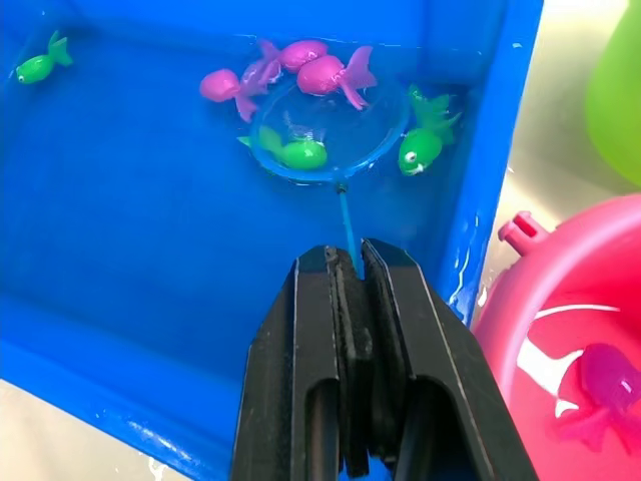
What's the camera's distance to point (x=322, y=113)? Give it in meters. Leave out the unit.

0.190

What depth does the camera see the green fish at (x=299, y=152) at? Give it in meters. Leave out the unit.

0.174

Along the viewing direction, how far away is point (x=3, y=260)? Give it in meters. Leave out the unit.

0.205

Quick one: the pink bucket at (x=571, y=330) or point (x=357, y=392), which is farther out from the camera?

pink bucket at (x=571, y=330)

From where this photo was taken, how far away is the pink fish at (x=601, y=386)? Give it in meters. Leave out the unit.

0.147

